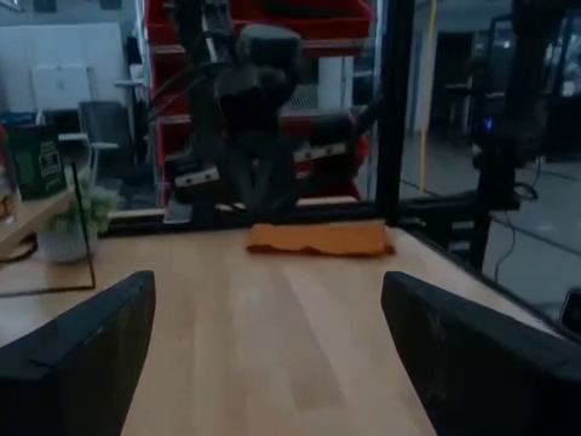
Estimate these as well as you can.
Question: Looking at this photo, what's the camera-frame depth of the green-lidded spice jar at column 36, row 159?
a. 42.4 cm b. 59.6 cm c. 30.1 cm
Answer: a

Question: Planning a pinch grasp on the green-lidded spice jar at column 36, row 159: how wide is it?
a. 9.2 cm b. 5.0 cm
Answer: b

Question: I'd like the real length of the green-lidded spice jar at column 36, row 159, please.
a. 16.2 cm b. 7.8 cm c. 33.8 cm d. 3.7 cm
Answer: b

